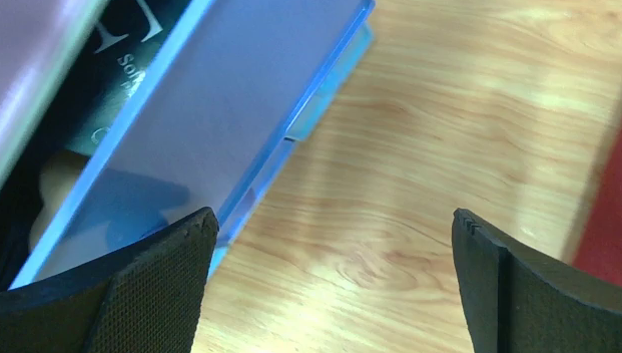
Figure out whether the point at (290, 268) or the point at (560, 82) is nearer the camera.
The point at (560, 82) is in front.
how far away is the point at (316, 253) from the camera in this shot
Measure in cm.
25.3 cm from the camera.
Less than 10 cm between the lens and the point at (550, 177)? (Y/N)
N
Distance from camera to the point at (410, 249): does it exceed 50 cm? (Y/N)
N
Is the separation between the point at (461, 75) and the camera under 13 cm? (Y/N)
N
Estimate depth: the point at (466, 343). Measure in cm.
It's about 22.3 cm away.
